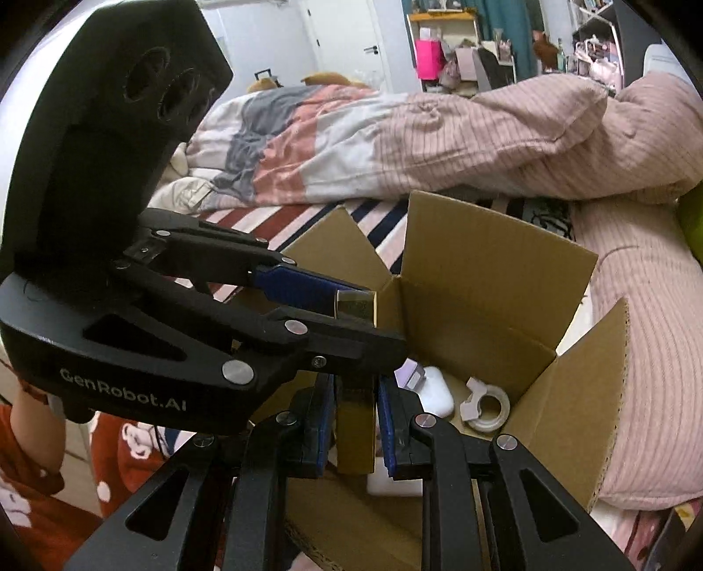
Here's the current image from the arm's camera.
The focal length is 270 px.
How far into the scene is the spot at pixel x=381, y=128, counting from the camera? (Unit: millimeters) About 431 mm.
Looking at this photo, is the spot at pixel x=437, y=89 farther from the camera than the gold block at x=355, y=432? Yes
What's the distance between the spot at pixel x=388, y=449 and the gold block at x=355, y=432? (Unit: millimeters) It's about 33 mm.
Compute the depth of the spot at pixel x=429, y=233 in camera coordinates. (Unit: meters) Roughly 0.175 m from the viewpoint.
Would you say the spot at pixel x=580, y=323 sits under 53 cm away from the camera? Yes
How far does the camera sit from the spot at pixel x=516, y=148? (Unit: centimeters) Roughly 28.2 cm.
